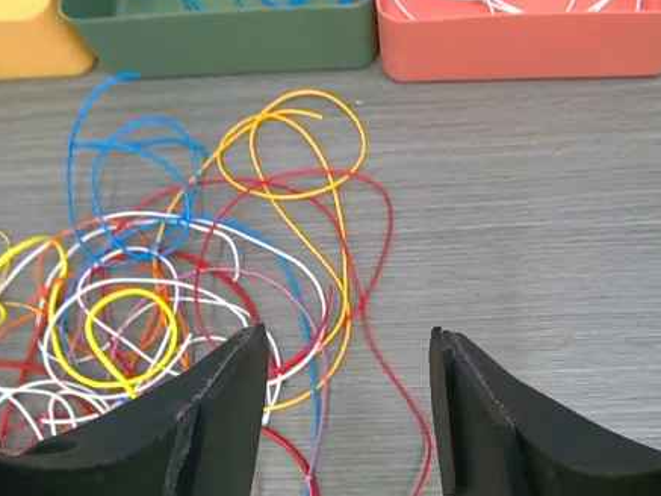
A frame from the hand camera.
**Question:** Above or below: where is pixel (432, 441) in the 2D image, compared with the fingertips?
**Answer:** below

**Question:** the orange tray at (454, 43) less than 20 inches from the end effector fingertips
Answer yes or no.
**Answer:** yes

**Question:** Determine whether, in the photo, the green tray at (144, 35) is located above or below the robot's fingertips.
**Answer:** above

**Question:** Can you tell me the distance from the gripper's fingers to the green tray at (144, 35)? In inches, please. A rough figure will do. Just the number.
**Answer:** 11

